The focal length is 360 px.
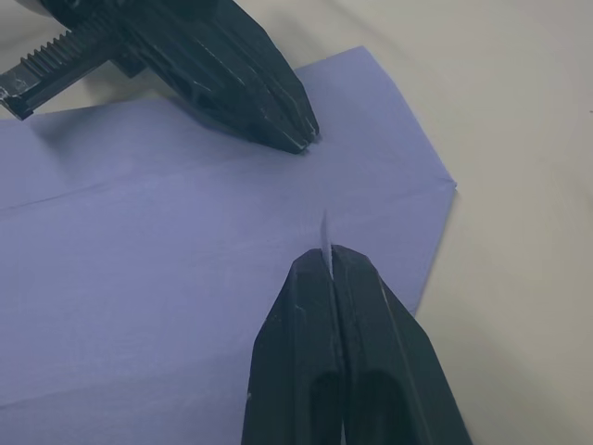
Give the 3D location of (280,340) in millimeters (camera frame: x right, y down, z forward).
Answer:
(-3, 21, 63)

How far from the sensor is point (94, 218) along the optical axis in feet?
0.373

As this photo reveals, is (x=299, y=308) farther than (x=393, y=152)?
No

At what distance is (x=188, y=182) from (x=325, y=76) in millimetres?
70

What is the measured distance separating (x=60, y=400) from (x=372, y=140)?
117mm

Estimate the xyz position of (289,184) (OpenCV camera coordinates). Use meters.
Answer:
(-0.002, -0.012, 0.117)

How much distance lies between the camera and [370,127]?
0.432 feet

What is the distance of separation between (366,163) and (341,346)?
66 millimetres

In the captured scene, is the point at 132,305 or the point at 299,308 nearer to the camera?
the point at 299,308

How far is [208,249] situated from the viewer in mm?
103

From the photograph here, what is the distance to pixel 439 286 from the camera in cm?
10.4

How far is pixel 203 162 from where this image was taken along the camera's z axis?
0.387ft

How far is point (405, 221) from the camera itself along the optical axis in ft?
0.340

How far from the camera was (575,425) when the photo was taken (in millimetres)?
86

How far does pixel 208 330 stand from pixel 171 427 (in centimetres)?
2.2

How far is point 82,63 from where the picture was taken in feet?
0.379

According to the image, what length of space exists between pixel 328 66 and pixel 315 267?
0.100 m

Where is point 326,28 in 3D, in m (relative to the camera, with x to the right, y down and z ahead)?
(0.013, -0.085, 0.160)

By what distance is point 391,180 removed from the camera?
110 millimetres
